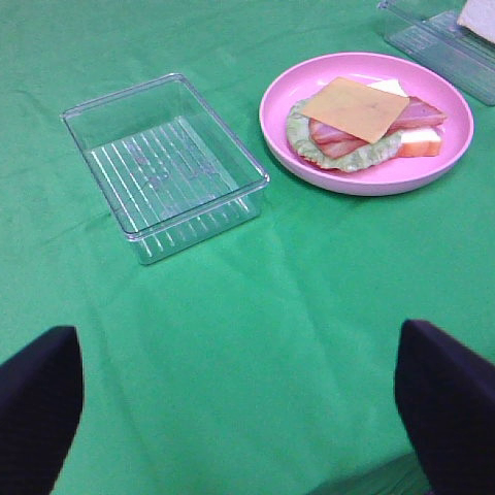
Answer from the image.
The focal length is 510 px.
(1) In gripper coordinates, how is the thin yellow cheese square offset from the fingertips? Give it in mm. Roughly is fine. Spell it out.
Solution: right one hundred thirteen millimetres, up five millimetres, forward four hundred two millimetres
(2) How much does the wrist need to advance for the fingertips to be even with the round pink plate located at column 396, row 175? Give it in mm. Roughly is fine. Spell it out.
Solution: three hundred seventy-two millimetres
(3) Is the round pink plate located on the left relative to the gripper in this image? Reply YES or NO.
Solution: NO
